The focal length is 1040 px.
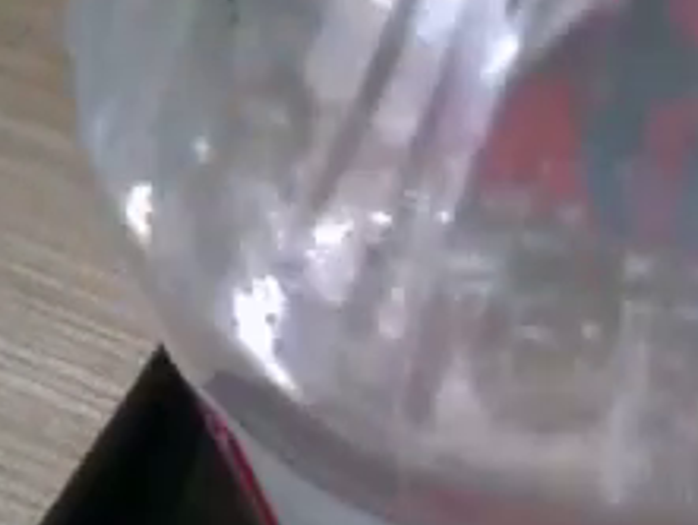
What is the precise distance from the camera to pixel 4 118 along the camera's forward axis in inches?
9.18

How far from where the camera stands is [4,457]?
19.9 centimetres

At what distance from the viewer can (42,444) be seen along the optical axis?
0.199m

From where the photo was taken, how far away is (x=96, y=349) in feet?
0.679
